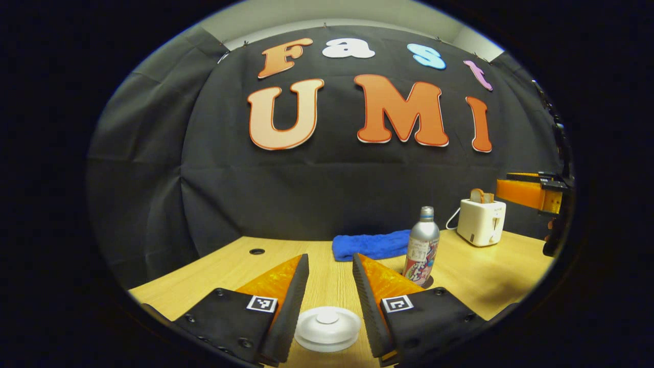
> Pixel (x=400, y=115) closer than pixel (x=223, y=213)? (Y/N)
Y
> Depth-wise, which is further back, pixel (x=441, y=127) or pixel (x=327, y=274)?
Pixel (x=441, y=127).
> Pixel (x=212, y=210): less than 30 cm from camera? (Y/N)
N
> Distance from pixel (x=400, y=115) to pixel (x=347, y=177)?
Roughly 32.1 cm.
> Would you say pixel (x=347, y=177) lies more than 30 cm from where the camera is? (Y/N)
Y
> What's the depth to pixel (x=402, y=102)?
It's about 47.5 cm away.
